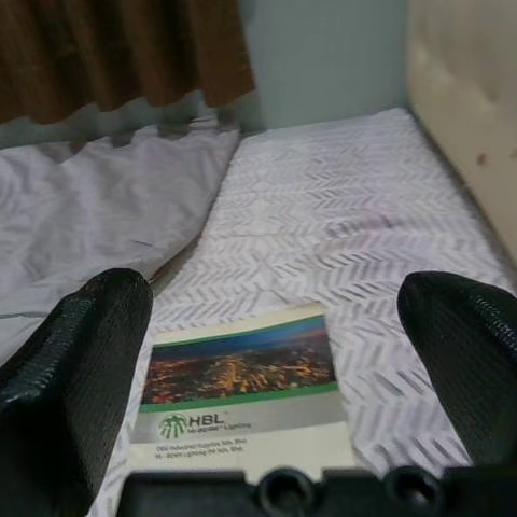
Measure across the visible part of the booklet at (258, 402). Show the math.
True span ~ 20.3 cm
Endpoints: (134, 428), (337, 387)
Span in pixels = sqrt((337 - 134)**2 + (428 - 387)**2) = 207 px
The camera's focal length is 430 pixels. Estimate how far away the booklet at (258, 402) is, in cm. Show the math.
Depth = focal length * true span / span in pixels = 430 * 20.3 / 207 = 42.2 cm
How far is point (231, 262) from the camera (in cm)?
63.1
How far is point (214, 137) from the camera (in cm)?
99.2
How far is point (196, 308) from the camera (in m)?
0.559
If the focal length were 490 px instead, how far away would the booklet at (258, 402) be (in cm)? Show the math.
Depth = focal length * true span / span in pixels = 490 * 20.3 / 207 = 48.1 cm
